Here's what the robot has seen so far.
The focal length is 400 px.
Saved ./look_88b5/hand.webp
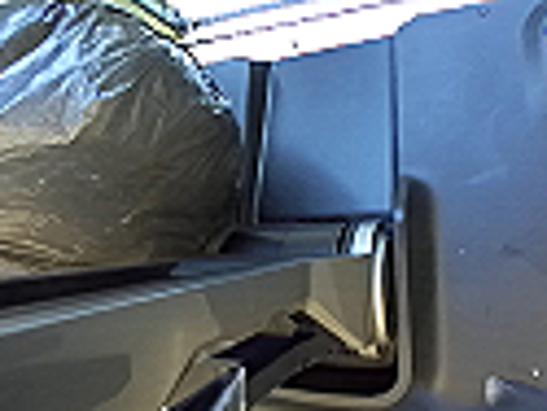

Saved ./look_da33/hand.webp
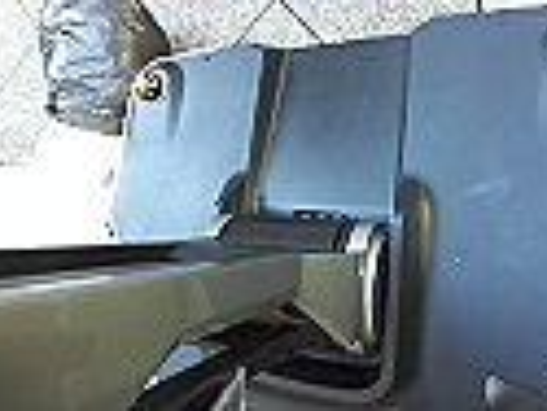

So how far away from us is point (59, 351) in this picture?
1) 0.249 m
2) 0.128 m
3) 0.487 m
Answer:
2
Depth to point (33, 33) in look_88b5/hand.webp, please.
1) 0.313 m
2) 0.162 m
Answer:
1
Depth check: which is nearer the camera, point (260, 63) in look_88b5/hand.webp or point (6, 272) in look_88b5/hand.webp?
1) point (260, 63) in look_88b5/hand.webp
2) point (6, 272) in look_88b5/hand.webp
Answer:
2
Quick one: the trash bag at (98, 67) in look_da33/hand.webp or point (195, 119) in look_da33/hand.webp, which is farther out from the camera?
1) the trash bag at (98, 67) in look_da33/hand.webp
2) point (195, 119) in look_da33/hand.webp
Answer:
1
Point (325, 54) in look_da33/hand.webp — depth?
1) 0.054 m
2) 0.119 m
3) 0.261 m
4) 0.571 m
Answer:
4
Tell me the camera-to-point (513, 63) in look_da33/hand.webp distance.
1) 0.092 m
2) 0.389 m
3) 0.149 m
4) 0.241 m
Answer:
2
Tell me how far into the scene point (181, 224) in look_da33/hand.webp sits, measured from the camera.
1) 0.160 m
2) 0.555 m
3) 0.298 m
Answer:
2
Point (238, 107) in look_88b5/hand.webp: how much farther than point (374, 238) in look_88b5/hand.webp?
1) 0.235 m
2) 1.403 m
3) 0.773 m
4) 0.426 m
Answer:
1
